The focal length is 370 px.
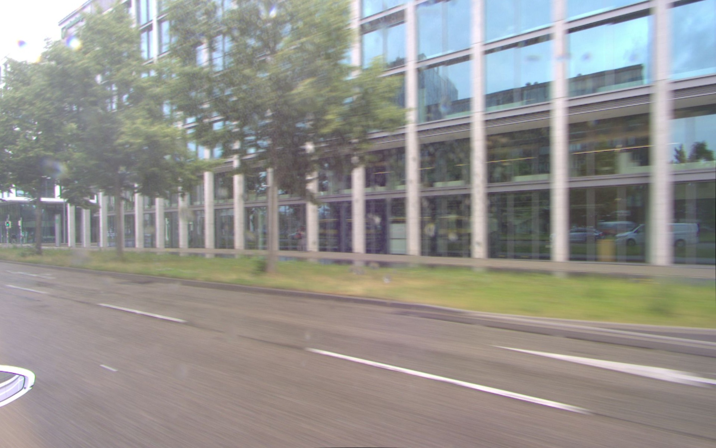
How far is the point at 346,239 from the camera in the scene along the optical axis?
28448 millimetres

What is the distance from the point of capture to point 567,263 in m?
16.9

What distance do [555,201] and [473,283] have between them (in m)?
9.76

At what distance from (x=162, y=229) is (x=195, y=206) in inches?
153

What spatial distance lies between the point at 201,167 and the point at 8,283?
9439 mm

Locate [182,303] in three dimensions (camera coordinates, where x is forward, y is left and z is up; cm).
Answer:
(791, 381, -151)

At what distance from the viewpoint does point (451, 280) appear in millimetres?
10441

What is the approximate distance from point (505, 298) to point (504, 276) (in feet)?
14.2

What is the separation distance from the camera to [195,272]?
13.0m

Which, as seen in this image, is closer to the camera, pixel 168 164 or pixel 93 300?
pixel 93 300

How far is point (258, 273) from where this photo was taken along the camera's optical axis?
40.3 ft

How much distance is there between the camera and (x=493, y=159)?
2212 cm

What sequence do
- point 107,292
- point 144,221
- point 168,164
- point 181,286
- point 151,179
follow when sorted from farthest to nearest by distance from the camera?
point 144,221 > point 151,179 > point 168,164 > point 181,286 > point 107,292

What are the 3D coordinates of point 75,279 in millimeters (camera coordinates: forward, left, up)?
(12272, 9479, -1560)

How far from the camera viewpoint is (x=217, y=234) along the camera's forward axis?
118ft

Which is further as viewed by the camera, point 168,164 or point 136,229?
point 136,229

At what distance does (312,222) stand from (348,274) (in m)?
14.2

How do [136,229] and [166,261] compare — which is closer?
[166,261]

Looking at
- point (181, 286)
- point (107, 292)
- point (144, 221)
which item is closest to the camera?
point (107, 292)

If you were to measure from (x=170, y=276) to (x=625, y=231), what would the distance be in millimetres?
19739

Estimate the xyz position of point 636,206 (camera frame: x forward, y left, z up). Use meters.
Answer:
(17.27, -13.09, 1.10)

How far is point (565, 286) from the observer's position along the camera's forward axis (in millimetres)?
9335

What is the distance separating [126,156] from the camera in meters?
16.5
